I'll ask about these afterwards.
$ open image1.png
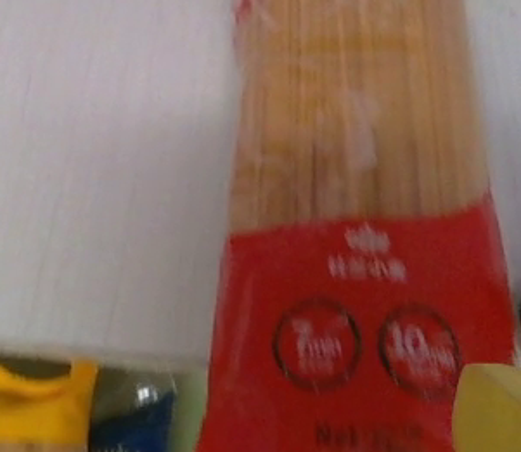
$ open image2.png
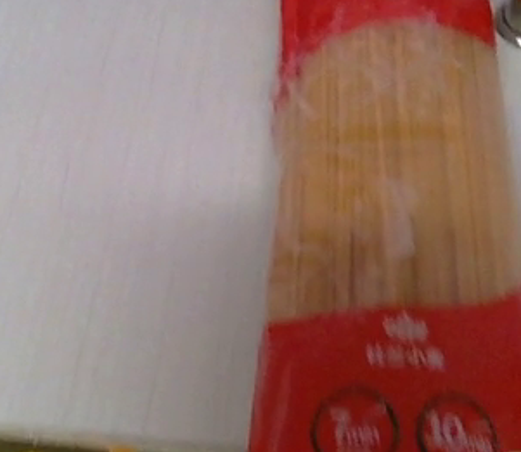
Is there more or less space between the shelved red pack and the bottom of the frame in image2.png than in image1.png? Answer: less
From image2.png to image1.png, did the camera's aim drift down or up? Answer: down
